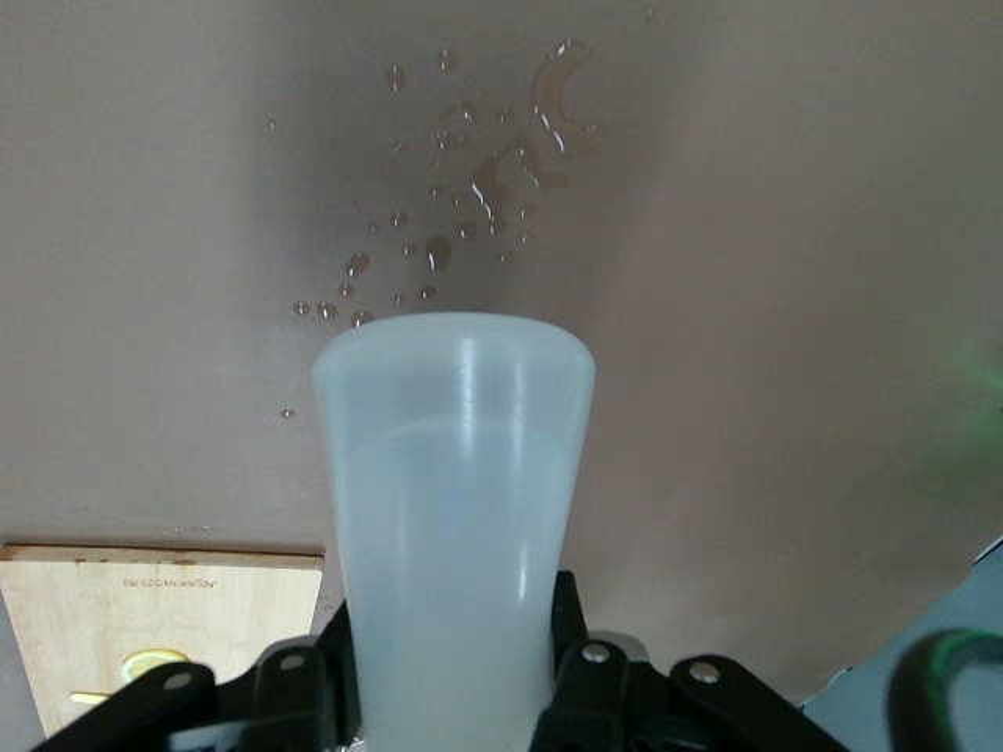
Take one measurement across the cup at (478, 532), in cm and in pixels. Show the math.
Real size ≈ 5.1 cm
Endpoints: (337, 532), (563, 532)
Size in pixels = 563 - 337 = 226 px
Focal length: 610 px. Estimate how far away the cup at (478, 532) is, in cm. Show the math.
Distance from the camera = focal length * real size / size in pixels = 610 * 5.1 / 226 = 13.8 cm
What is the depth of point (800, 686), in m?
0.976
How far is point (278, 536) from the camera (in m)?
0.513
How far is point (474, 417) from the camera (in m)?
0.132
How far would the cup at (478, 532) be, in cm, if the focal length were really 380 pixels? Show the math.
Distance from the camera = focal length * real size / size in pixels = 380 * 5.1 / 226 = 8.6 cm
